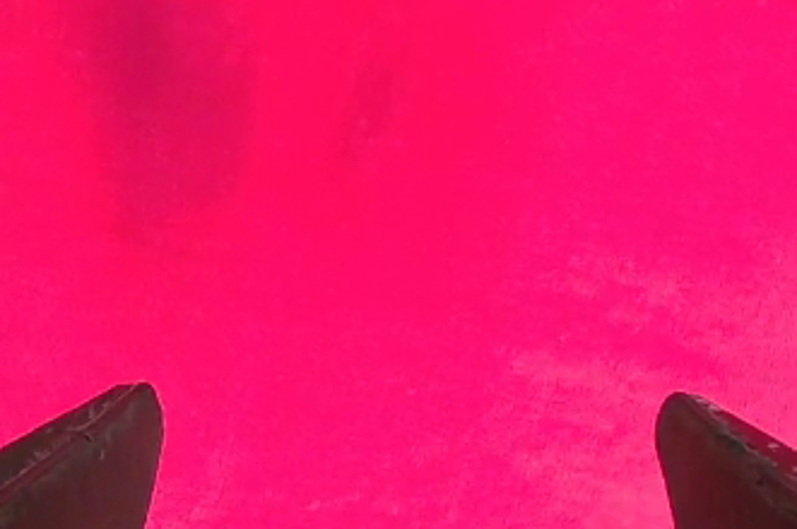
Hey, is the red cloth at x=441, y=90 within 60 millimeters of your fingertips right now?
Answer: No.
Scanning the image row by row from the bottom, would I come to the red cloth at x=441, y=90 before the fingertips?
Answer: No.
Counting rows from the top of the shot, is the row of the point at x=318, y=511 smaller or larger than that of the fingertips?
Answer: Larger.
